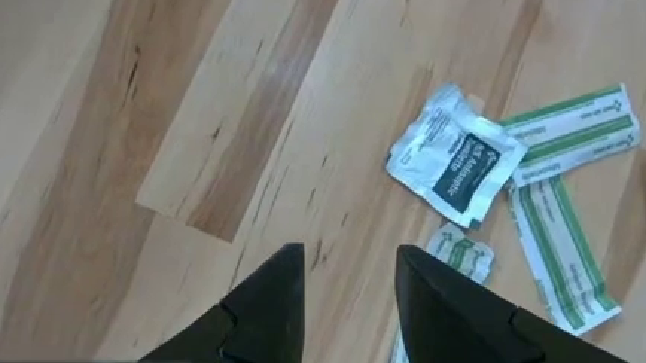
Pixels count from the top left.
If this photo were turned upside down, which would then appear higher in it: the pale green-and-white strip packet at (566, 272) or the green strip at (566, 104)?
the pale green-and-white strip packet
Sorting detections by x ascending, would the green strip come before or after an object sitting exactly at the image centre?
after
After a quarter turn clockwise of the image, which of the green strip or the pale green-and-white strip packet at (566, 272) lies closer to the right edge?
the green strip
